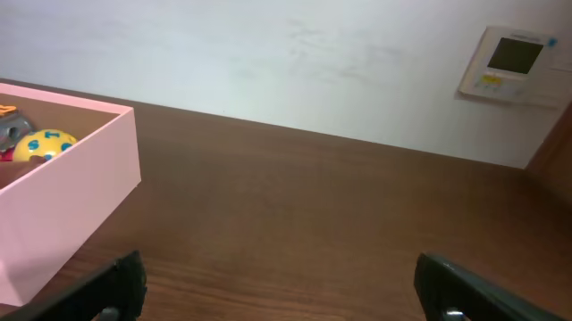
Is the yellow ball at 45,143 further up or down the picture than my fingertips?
up
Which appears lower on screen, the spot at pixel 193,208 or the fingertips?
the fingertips
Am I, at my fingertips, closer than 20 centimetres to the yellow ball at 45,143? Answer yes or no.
no
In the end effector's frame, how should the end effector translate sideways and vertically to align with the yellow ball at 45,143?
left 25.7 centimetres, down 4.1 centimetres
